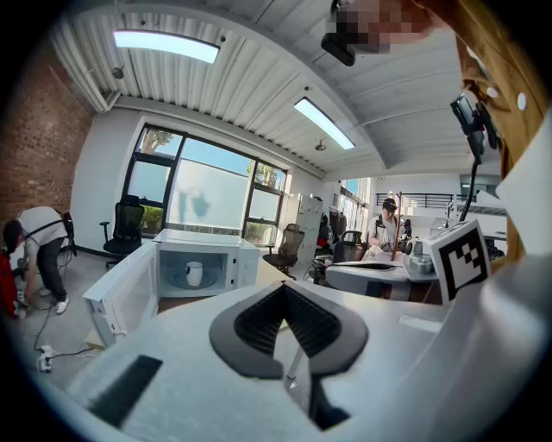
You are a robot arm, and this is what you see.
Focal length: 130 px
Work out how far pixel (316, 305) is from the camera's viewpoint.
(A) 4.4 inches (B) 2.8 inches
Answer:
(B)
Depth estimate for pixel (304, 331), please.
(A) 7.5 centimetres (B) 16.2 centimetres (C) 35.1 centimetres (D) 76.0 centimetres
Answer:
(A)
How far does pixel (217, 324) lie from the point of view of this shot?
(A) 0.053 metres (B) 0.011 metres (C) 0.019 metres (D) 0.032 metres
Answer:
(A)
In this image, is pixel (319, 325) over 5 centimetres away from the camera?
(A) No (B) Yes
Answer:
(B)
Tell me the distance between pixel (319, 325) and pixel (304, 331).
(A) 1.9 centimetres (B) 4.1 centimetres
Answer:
(A)
